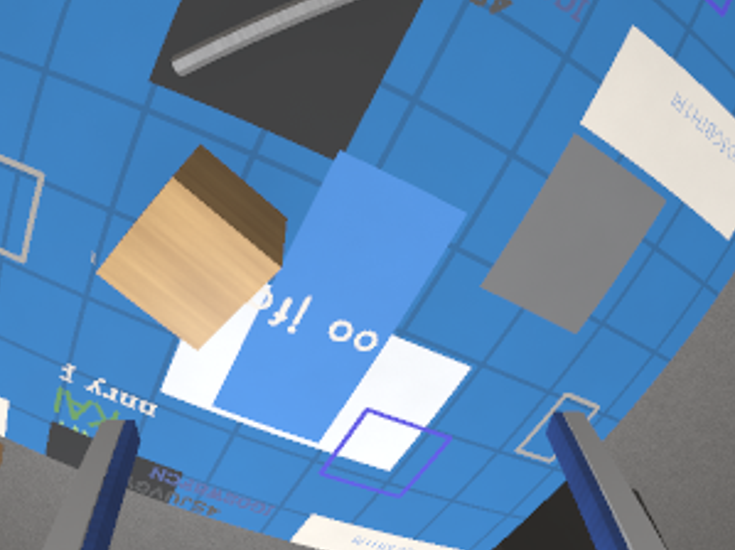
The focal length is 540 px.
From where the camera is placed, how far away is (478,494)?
0.898ft

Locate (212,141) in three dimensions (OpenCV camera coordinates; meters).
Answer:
(-0.053, -0.047, 0.177)

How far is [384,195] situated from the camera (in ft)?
0.632

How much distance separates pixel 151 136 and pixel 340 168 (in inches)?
2.67

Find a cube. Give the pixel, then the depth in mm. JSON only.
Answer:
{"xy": [197, 249], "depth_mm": 151}

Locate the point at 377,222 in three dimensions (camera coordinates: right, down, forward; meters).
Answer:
(0.004, -0.019, 0.197)

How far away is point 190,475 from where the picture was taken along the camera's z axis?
24.9 cm

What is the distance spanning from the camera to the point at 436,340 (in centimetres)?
22.3

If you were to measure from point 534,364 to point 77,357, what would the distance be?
205mm

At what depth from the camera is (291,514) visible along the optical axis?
0.268 metres

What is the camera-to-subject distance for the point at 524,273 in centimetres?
21.3

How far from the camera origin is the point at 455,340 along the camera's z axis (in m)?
0.224

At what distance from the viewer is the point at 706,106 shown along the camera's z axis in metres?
0.187
